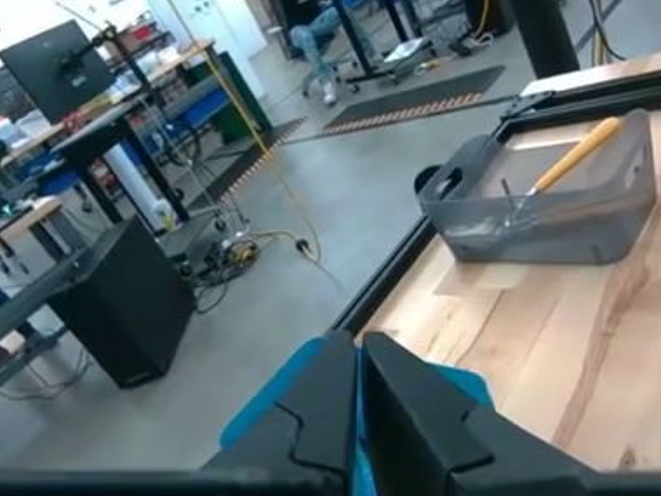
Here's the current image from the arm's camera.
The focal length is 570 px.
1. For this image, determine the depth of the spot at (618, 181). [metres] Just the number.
0.48
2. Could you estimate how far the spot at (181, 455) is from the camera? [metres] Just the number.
1.96
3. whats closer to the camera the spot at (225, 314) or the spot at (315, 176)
spot at (225, 314)
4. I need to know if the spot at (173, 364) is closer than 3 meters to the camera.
Yep.
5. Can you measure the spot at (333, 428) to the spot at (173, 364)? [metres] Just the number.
2.62
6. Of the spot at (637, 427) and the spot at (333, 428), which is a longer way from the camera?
spot at (637, 427)
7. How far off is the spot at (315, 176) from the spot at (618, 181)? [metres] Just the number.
3.29
